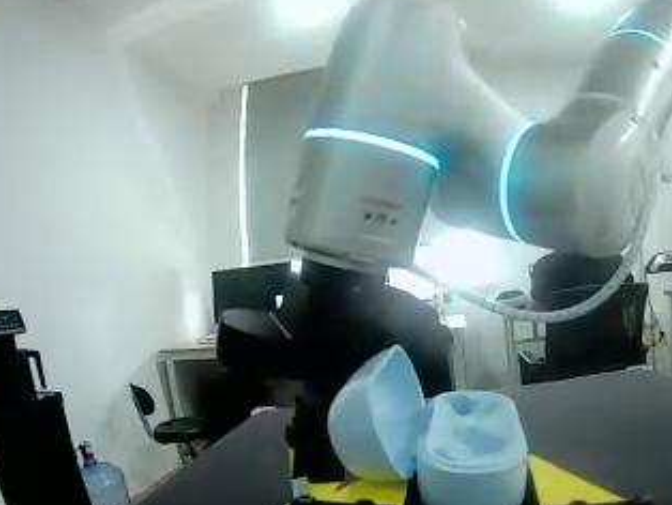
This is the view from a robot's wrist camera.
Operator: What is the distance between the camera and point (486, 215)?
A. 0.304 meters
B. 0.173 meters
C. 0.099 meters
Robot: A
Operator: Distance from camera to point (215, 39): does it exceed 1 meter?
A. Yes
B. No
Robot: A
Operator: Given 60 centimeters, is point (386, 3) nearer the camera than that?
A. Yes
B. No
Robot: A
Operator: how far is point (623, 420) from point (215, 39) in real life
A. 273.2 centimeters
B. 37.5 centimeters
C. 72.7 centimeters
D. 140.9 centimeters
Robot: A
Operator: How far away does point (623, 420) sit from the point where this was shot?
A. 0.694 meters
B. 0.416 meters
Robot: B
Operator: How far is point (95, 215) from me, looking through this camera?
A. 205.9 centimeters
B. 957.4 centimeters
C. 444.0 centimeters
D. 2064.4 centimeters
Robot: A
